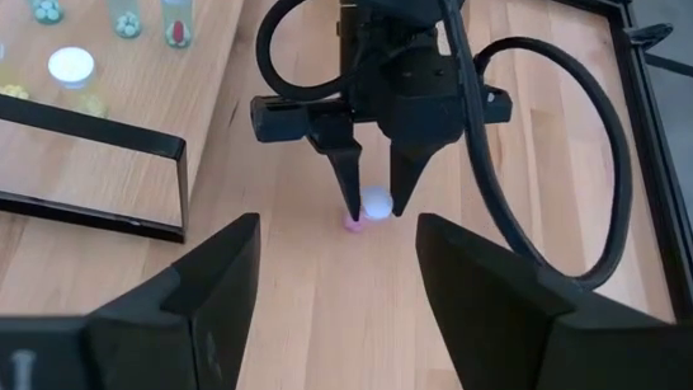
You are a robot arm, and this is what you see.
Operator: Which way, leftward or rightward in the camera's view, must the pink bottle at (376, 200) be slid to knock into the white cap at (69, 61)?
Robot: Leftward
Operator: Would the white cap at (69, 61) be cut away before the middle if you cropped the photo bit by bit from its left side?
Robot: Yes
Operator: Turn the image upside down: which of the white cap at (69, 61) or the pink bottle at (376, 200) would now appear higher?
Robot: The pink bottle
